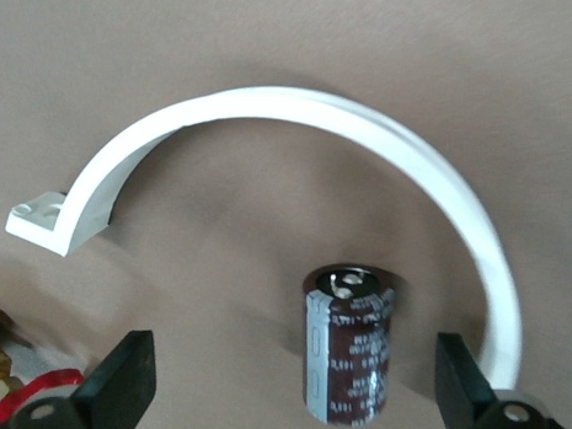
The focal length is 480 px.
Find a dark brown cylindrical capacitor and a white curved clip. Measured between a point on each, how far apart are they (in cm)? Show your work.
Dark brown cylindrical capacitor: pixel (349, 299), depth ≈ 15.1 cm
White curved clip: pixel (54, 221), depth ≈ 16.9 cm
Difference in the image plane ≈ 10.7 cm
Depth difference = 16.9 - 15.1 = 1.8 cm
Total distance = √(difference in the image plane² + depth difference²) = √(10.7² + 1.8²) = 10.9 cm
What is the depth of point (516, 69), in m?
0.143
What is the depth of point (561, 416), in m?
0.172
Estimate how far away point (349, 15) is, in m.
0.148
